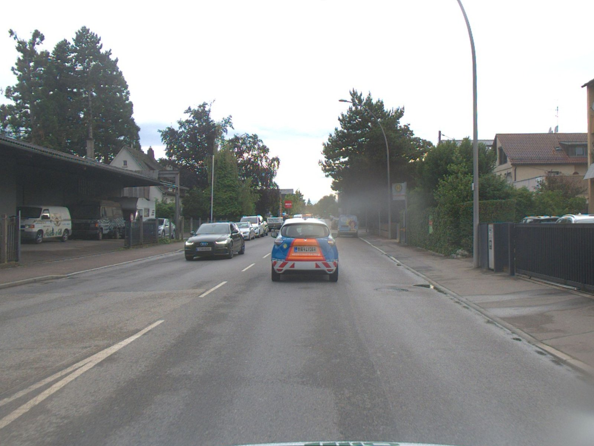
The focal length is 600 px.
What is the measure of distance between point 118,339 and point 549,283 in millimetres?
9509

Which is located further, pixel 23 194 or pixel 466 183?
pixel 23 194

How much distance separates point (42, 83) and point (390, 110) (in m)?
38.1

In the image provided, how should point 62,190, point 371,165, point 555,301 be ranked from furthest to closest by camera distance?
point 371,165
point 62,190
point 555,301

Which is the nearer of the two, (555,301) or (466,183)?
(555,301)

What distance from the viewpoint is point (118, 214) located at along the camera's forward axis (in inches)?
1606

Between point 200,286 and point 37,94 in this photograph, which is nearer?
point 200,286

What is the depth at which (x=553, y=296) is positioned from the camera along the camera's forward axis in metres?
11.2

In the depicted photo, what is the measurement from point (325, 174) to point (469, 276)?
41.4m

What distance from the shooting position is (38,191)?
35008mm

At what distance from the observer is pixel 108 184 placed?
151ft

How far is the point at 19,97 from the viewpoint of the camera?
68306 millimetres

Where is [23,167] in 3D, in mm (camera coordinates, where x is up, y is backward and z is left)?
(2873, -33399, 14923)

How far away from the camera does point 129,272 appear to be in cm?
1920

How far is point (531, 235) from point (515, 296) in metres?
3.42

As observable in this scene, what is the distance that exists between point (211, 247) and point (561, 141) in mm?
50757

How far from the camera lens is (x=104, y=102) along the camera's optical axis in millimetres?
68526

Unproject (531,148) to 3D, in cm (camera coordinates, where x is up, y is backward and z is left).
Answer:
(755, -6232, -2478)

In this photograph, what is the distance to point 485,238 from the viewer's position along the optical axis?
59.3 feet

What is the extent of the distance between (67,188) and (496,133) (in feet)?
150

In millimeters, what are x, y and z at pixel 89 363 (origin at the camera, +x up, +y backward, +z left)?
(-1410, -6416, 2187)

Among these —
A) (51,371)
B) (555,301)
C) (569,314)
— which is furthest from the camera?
(555,301)

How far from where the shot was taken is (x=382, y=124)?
53.7 m
